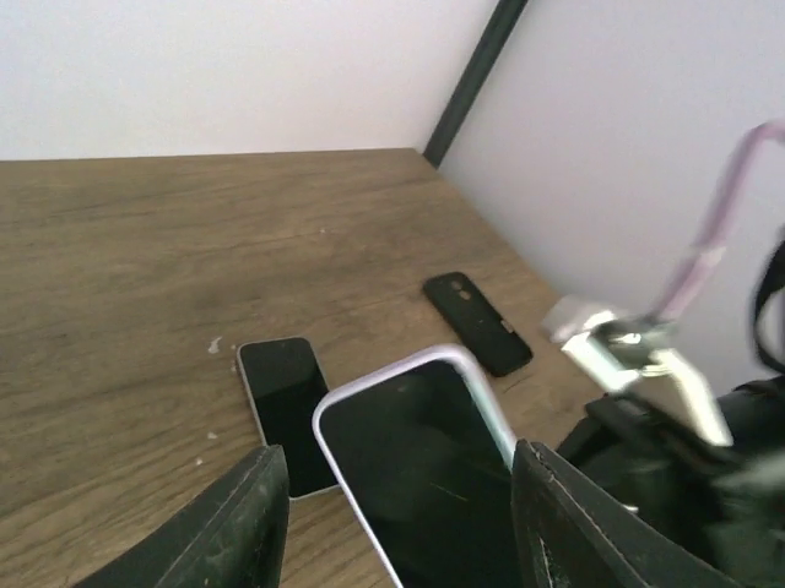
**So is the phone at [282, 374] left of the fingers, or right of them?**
left

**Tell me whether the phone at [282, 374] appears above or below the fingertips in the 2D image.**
above

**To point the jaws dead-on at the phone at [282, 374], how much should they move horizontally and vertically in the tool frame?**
left: 4.1 inches, down: 6.8 inches

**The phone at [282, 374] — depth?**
about 17.1 inches

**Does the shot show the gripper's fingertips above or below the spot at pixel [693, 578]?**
above

